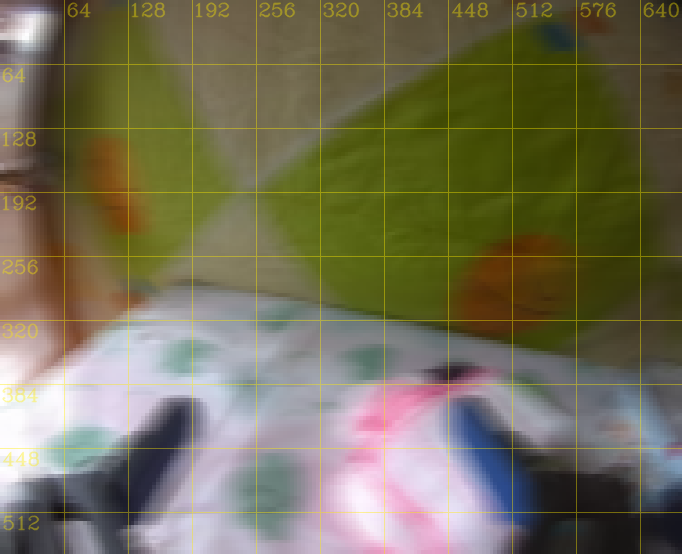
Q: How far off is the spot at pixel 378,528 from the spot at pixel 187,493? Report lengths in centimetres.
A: 12.1
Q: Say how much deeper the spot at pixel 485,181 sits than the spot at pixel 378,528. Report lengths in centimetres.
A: 14.6
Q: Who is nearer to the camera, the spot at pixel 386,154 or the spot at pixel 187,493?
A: spot at pixel 187,493
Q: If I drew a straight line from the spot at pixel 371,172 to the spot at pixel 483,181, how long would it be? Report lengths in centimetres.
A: 10.9
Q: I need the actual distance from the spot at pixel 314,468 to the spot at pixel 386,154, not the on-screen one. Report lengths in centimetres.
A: 27.1
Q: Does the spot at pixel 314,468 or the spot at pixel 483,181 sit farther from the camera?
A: spot at pixel 483,181
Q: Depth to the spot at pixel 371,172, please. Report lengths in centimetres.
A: 28.3
